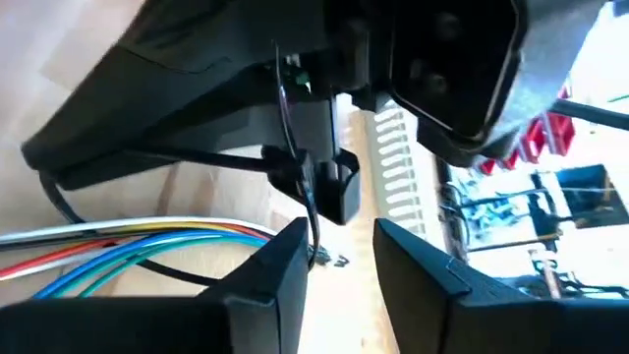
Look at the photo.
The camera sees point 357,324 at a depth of 248 mm.
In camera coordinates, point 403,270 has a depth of 81 mm.
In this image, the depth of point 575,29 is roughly 80 mm.
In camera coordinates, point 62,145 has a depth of 74 mm.
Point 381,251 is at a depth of 96 mm.
